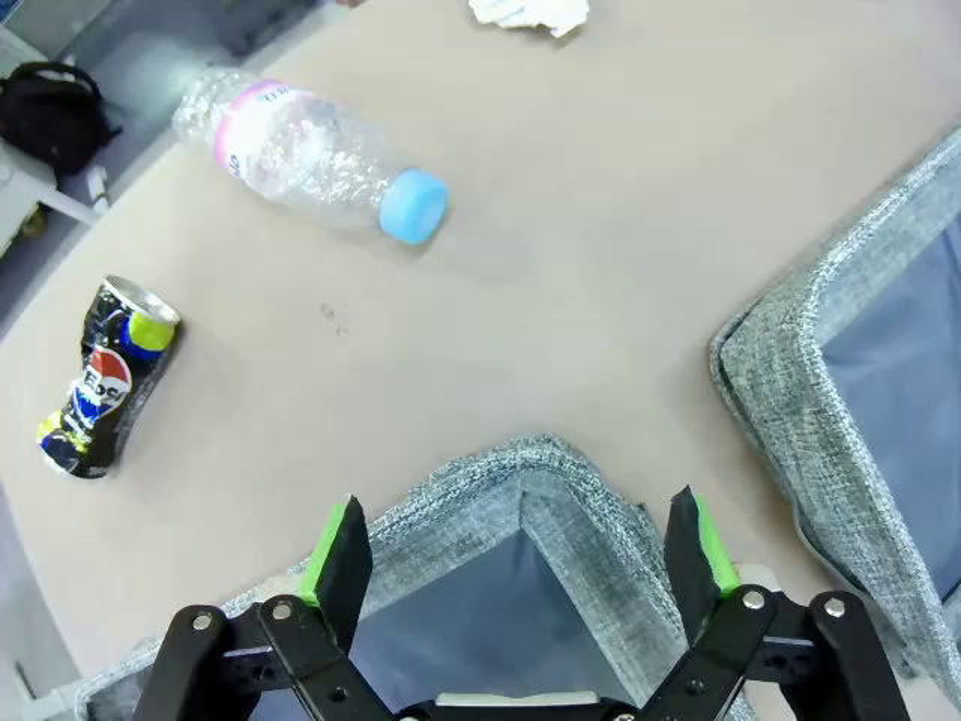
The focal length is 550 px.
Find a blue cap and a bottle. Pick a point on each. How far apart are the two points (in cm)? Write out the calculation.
Blue cap: pixel (415, 199), depth ≈ 22.3 cm
Bottle: pixel (292, 143), depth ≈ 22.8 cm
Offset in the image plane ≈ 6.9 cm
Depth offset = 22.8 − 22.3 = 0.5 cm
Total distance = √(offset in the image plane² + depth offset²) = √(6.9² + 0.5²) = 6.9 cm
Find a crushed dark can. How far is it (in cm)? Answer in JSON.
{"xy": [128, 323], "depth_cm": 23.3}
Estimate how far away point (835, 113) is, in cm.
23.0
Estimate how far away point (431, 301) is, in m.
0.254
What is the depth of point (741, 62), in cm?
24.1
